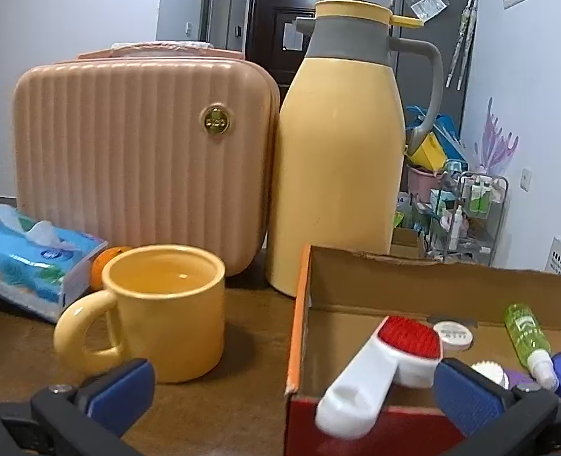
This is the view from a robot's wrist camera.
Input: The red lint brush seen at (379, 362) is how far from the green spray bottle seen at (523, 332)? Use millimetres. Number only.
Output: 213
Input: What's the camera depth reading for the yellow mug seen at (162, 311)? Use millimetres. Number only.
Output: 291
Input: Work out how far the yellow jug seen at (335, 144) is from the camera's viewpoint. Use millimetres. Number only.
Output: 414
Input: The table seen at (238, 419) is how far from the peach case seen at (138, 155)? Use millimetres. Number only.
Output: 280
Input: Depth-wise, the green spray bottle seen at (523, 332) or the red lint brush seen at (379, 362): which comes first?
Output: red lint brush
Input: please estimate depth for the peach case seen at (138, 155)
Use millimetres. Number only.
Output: 432
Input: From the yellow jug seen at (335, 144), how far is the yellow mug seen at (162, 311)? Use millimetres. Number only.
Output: 228
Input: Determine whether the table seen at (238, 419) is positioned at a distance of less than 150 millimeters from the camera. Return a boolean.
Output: false
